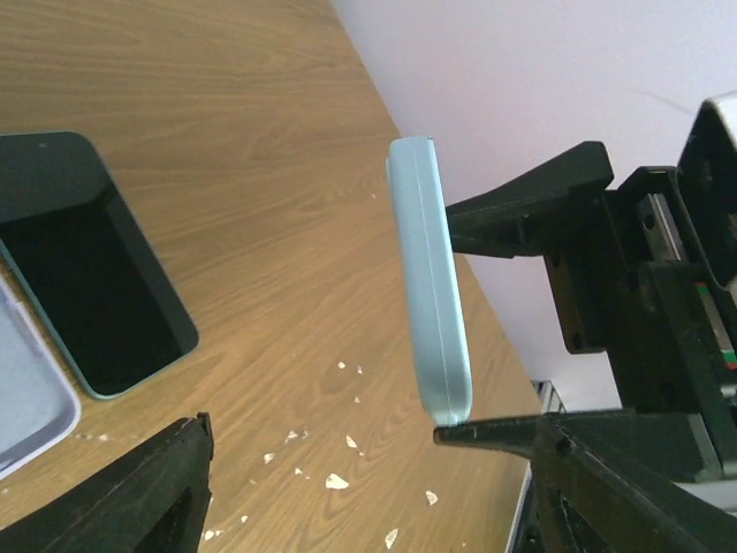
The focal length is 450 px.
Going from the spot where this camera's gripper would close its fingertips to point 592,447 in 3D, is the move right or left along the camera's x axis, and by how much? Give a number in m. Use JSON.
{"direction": "right", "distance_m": 0.036}

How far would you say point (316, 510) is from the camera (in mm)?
305

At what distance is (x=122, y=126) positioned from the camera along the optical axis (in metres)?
0.298

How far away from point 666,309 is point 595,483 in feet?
0.336

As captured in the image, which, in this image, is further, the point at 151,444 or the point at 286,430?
the point at 286,430

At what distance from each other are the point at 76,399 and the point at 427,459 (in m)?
0.305

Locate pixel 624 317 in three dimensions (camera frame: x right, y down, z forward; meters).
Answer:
(0.098, 0.014, 0.171)

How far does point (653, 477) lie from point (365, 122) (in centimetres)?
56.2

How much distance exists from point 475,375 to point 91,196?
1.466 ft

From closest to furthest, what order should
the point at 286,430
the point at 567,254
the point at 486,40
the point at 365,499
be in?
the point at 567,254, the point at 286,430, the point at 365,499, the point at 486,40

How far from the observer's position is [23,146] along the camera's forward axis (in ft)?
0.779

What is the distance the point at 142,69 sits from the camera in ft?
1.078

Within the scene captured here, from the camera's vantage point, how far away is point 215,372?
28.6 centimetres

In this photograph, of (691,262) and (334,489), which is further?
(334,489)

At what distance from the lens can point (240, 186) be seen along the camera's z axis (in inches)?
14.30

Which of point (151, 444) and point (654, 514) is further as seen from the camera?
point (151, 444)

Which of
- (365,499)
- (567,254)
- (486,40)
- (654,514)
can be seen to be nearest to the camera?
(654,514)

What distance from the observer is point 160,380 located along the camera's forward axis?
0.257 metres

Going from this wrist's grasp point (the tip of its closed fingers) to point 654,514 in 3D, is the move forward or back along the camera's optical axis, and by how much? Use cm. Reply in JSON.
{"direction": "back", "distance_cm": 3.9}

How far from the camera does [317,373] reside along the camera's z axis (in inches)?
13.90

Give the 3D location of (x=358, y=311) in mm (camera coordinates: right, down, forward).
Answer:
(-7, 28, 423)

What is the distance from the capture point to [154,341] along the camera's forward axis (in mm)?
255

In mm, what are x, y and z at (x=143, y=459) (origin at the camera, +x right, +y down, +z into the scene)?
(-36, 29, 73)

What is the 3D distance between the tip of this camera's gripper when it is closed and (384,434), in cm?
30.6

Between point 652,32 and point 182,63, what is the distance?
52.6 centimetres

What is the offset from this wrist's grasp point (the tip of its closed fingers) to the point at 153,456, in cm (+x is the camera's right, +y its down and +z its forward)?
(-3.6, -0.5, -2.1)

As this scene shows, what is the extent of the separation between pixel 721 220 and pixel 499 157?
0.539 m
